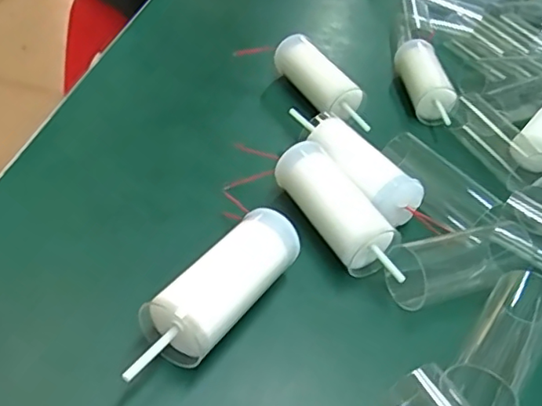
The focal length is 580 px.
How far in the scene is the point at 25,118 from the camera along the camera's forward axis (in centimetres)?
144.6

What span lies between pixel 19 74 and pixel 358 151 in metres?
1.68

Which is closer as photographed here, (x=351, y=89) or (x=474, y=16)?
(x=351, y=89)

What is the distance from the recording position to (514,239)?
219 millimetres

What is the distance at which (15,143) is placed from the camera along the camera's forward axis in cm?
140.1

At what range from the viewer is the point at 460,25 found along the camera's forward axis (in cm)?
37.6

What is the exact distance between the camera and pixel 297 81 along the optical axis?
0.28 metres

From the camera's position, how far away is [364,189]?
0.21 m

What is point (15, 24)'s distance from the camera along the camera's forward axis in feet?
6.28

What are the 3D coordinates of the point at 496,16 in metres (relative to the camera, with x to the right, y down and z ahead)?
(0.142, -0.118, 0.359)

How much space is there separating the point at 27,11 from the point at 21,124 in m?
0.78

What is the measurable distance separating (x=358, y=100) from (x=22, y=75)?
1.62 meters

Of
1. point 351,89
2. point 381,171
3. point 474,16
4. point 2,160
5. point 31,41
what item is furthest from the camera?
point 31,41

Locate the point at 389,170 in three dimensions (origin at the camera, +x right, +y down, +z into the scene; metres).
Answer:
(0.044, -0.012, 0.213)

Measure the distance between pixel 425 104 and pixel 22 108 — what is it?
4.548 ft

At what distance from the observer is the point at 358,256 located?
190 mm

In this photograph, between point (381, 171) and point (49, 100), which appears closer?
point (381, 171)

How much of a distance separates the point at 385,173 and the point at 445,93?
0.09m

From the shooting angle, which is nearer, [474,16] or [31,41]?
[474,16]

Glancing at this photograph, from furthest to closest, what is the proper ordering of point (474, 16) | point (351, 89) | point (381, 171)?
point (474, 16) → point (351, 89) → point (381, 171)

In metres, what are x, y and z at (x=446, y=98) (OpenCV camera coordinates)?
(0.084, -0.050, 0.273)

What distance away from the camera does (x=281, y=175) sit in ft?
0.70
